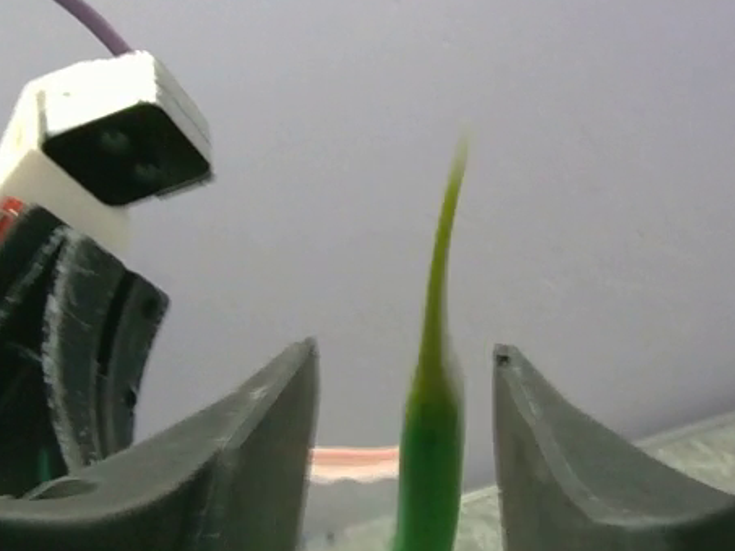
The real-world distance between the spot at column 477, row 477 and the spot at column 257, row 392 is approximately 0.649 metres.
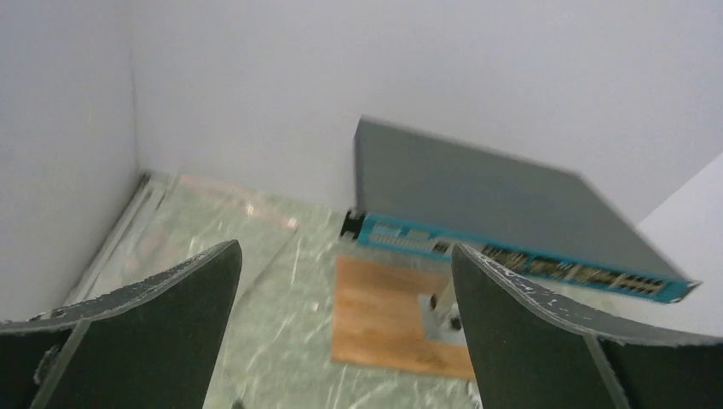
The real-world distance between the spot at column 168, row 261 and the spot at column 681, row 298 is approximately 0.780 metres.
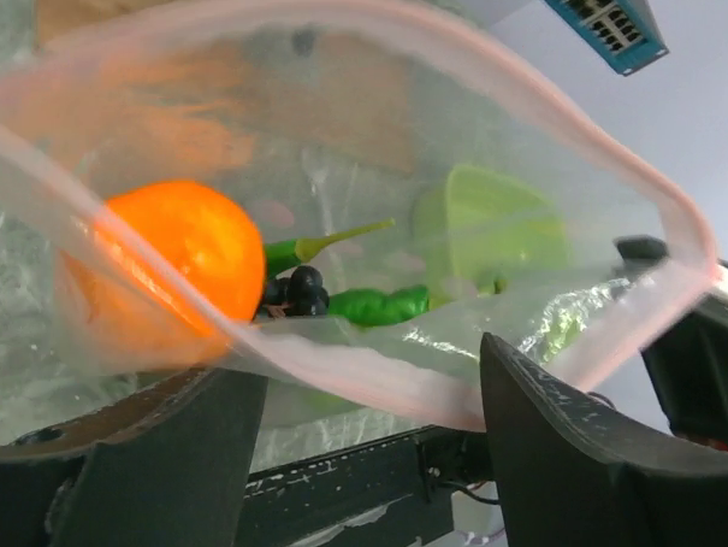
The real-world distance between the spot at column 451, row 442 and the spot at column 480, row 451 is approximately 0.037 metres.
